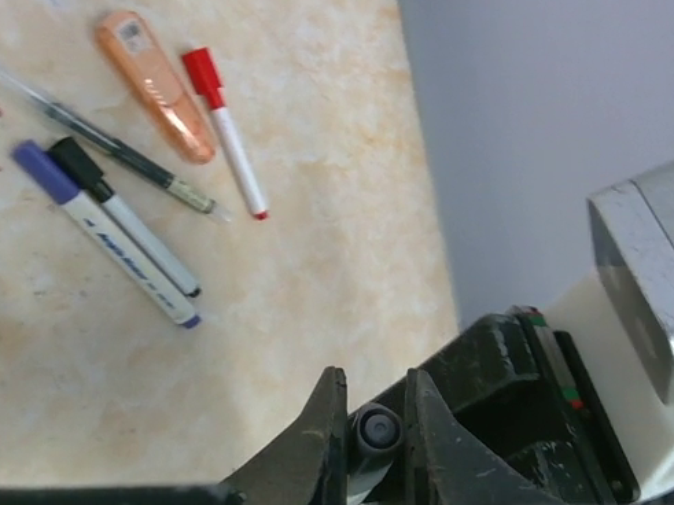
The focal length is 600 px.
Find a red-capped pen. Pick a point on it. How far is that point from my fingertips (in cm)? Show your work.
Where the fingertips would meet: at (379, 380), depth ≈ 14.9 cm
Red-capped pen: at (196, 59), depth ≈ 33.4 cm
Forward = object depth − fingertip depth = 33.4 − 14.9 = 18.5 cm
Right of the fingertips ≈ -10.3 cm
Down from the fingertips ≈ -15.7 cm
Distance = √(forward² + right² + down²) = √(18.5² + (-10.3)² + (-15.7)²) = 26.4 cm
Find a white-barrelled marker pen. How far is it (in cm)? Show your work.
Location: (88, 214)
Edges: (18, 145), (196, 323)
Size in the image = √((196 − 18)² + (323 − 145)²) = 252 px
Actual size ≈ 12.2 cm
Depth = focal length × actual size / size in the image = 600 × 12.2 / 252 = 29.0 cm
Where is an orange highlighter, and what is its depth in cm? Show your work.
Location: (128, 43)
Edges: (140, 100), (176, 75)
Size in the image = √((176 − 140)² + (100 − 75)²) = 44 px
Actual size ≈ 2.4 cm
Depth = focal length × actual size / size in the image = 600 × 2.4 / 44 = 32.7 cm
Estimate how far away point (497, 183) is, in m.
0.59
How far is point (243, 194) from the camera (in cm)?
37.1
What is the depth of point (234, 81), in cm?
36.8
